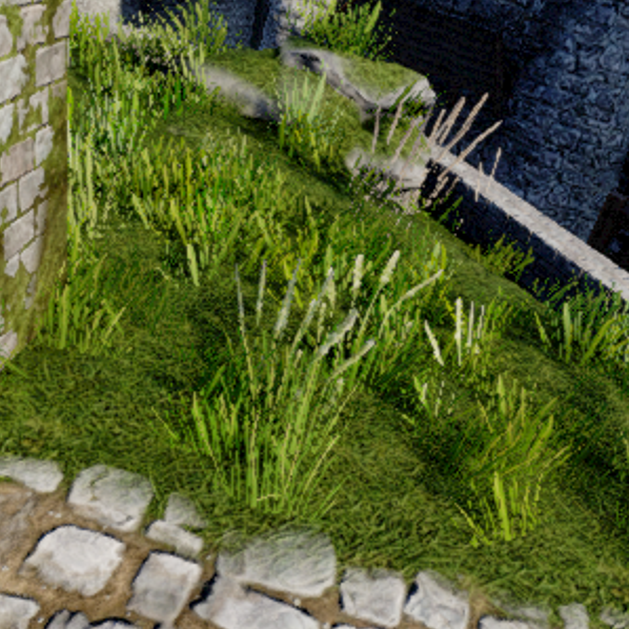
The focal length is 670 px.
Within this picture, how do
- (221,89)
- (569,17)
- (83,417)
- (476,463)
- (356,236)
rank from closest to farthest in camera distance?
(83,417) → (476,463) → (356,236) → (221,89) → (569,17)

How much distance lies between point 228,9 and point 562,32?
58.0 feet

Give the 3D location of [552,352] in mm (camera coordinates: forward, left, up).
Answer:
(4786, -1744, -269)

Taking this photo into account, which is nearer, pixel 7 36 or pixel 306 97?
pixel 7 36

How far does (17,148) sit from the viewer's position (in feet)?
10.1

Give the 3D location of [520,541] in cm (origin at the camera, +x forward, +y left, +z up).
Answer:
(323, -101, -109)

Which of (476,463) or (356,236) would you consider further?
(356,236)

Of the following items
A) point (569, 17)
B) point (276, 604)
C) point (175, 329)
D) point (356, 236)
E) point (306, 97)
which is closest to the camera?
point (276, 604)

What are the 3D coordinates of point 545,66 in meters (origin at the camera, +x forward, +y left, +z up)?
(15.35, -5.54, 5.93)

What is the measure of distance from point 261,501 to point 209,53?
6175mm

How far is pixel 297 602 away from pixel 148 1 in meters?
30.0

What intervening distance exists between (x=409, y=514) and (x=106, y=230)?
301 cm

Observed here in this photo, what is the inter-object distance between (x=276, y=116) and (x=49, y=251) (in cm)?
431

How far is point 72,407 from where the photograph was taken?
340 centimetres

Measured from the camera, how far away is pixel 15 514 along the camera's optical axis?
2.88 m

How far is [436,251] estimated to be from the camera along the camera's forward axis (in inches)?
208

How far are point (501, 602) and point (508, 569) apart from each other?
0.19m

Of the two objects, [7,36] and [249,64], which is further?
[249,64]

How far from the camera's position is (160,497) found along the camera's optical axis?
306cm

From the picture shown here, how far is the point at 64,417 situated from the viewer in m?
3.33

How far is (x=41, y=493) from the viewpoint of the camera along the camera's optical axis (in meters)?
2.98

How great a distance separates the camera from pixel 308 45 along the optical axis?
7.73 meters

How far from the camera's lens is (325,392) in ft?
11.7
